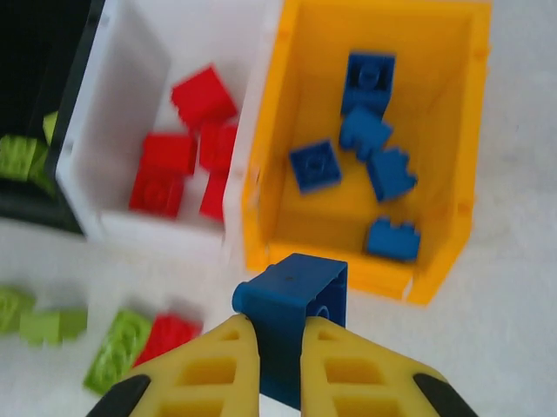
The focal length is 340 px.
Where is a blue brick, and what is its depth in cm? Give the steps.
Pixel: (364, 134)
Opposite edges: (343, 121), (381, 147)
Size in pixels = √((381 - 343)² + (147 - 121)²) = 46 px
Actual size ≈ 3.1 cm
Depth = focal length · actual size / size in pixels = 340 · 3.1 / 46 = 22.9 cm
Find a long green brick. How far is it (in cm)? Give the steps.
Pixel: (124, 342)
Opposite edges: (97, 393), (138, 315)
Size in pixels = √((138 - 97)² + (393 - 315)²) = 88 px
Actual size ≈ 6.6 cm
Depth = focal length · actual size / size in pixels = 340 · 6.6 / 88 = 25.5 cm
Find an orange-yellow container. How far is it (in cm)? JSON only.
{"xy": [438, 39], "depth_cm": 21.7}
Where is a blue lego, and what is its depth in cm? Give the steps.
Pixel: (370, 74)
Opposite edges: (366, 106), (371, 54)
Size in pixels = √((371 - 366)² + (106 - 54)²) = 52 px
Actual size ≈ 3.5 cm
Depth = focal length · actual size / size in pixels = 340 · 3.5 / 52 = 22.9 cm
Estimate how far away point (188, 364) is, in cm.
6.8
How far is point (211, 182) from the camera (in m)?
0.24
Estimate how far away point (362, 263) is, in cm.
20.9
